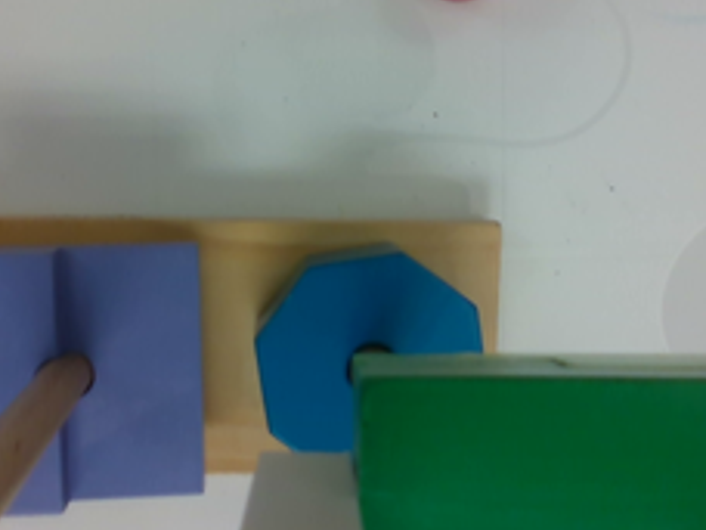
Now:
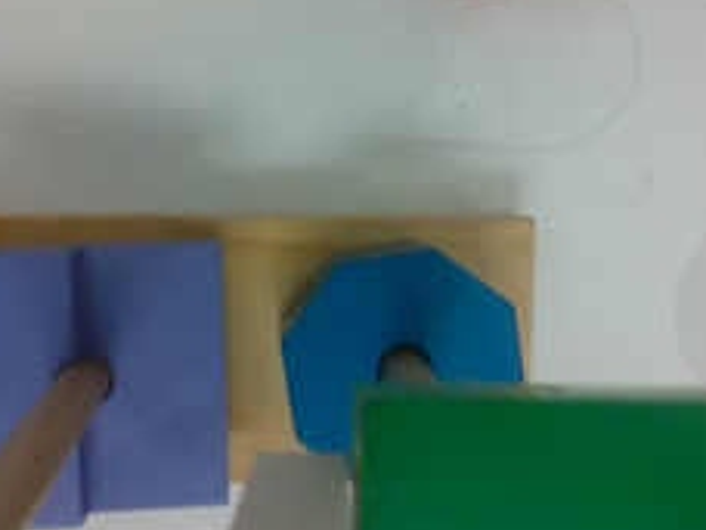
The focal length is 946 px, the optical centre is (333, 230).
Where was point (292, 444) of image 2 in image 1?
[266, 437]
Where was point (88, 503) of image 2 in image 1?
[69, 491]
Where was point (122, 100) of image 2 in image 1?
[106, 106]
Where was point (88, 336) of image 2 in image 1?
[70, 332]
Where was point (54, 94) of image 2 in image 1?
[41, 100]
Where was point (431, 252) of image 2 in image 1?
[399, 255]
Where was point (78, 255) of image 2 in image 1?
[62, 255]
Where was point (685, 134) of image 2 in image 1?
[648, 143]
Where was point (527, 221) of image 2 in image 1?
[494, 225]
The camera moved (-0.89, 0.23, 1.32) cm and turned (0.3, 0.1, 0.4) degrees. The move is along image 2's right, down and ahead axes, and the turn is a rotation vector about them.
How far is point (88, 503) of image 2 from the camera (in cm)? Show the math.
In image 1: (69, 491)
Lens distortion: small
Without the rotation = (69, 491) rotated by (-0.3, -0.1, -0.4) degrees = (69, 498)
Disparity in x = 69 - 88 = -19 px
Pixels from centre = 69 - 333 = -264 px
Depth = (focal length × move right - pixels from centre × move ahead) / disparity = (946 × (-0.89) - (-264) × 1.32) / (-19) = (-841.94 - (-348.48)) / (-19) = -493.46 / (-19) = 26.0 cm
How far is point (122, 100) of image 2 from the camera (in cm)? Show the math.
In image 1: (106, 106)
Lens distortion: small
Without the rotation = (106, 106) rotated by (-0.3, -0.1, -0.4) degrees = (104, 113)
Disparity in x = 104 - 122 = -18 px
Pixels from centre = 104 - 333 = -229 px
Depth = (focal length × move right - pixels from centre × move ahead) / disparity = (946 × (-0.89) - (-229) × 1.32) / (-18) = (-841.94 - (-302.28)) / (-18) = -539.66 / (-18) = 30.0 cm
